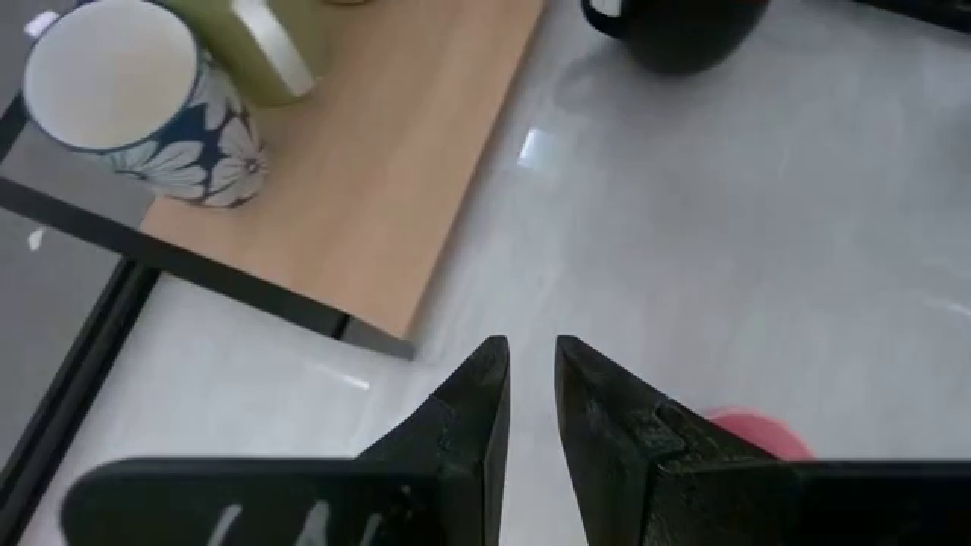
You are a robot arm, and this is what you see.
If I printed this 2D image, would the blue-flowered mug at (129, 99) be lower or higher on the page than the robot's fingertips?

higher

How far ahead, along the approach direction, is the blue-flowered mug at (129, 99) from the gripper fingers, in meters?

0.148 meters

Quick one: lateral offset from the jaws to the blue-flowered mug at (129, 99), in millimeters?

181 millimeters to the left

